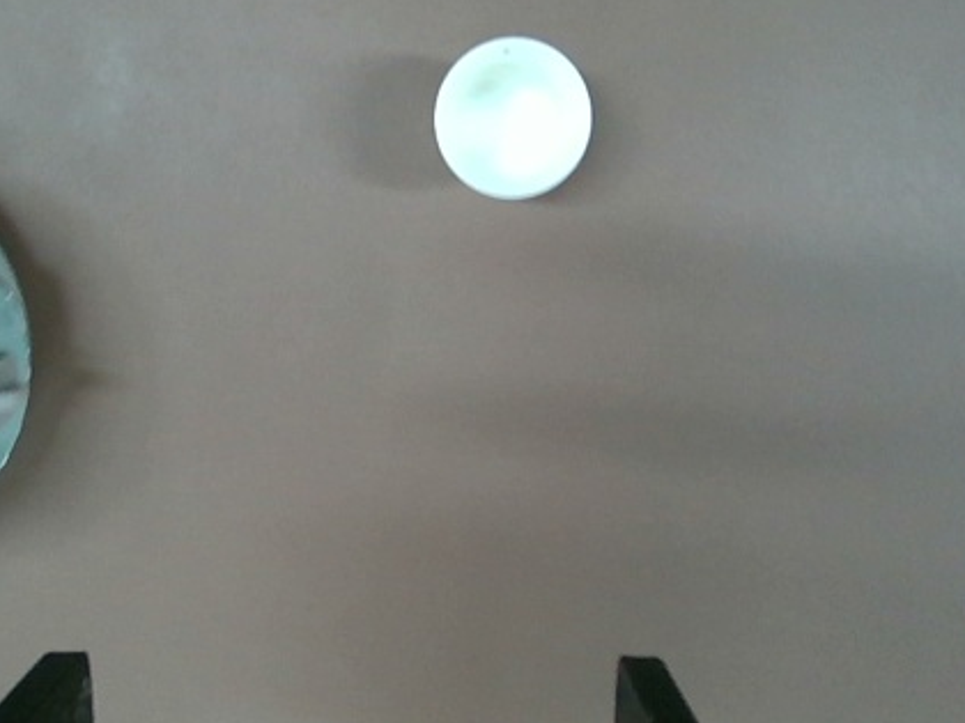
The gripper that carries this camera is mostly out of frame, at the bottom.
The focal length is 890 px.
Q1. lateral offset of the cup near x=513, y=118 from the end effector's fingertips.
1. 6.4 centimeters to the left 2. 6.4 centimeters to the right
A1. 2. 6.4 centimeters to the right

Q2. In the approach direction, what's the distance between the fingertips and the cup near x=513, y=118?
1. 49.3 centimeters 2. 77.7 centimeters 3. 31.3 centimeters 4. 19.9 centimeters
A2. 3. 31.3 centimeters

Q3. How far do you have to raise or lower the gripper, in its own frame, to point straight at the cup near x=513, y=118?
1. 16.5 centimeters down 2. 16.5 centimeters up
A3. 2. 16.5 centimeters up

